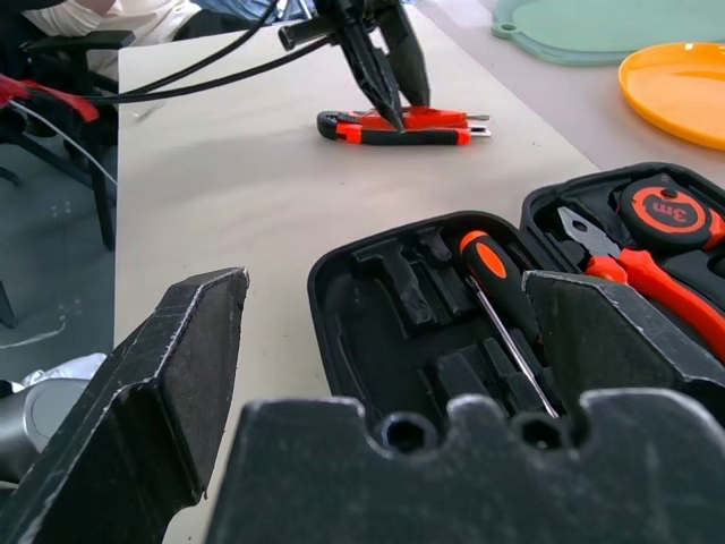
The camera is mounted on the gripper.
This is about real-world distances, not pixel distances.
1. Report the point-to-point distance between the spot at pixel (202, 266) and the spot at pixel (148, 23).
0.904 m
2. Check whether the distance from the camera to the spot at pixel (551, 86) exceeds 1 m.
nope
3. which of the spot at pixel (202, 266) and the spot at pixel (148, 23) does the camera see from farther away
the spot at pixel (148, 23)
4. Depth-wise, the spot at pixel (134, 169) or the spot at pixel (156, 266): which comes first?
the spot at pixel (156, 266)
5. What depth does the camera see the spot at pixel (683, 349) at?
0.061 m
6. How far does the camera sit from the spot at pixel (202, 180)?
0.380 m
7. The spot at pixel (551, 86) and the spot at pixel (202, 180): distance?
0.362 m
